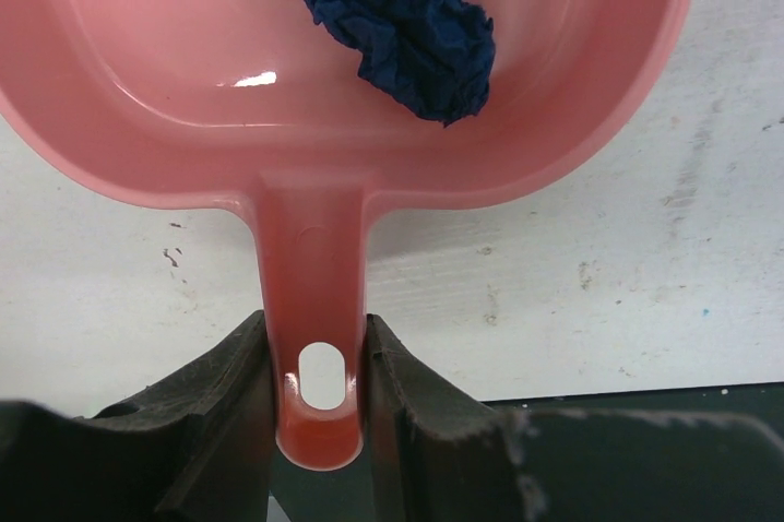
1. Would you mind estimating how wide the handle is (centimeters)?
2.4 cm
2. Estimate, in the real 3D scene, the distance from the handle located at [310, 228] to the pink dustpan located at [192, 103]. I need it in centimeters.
5.2 cm
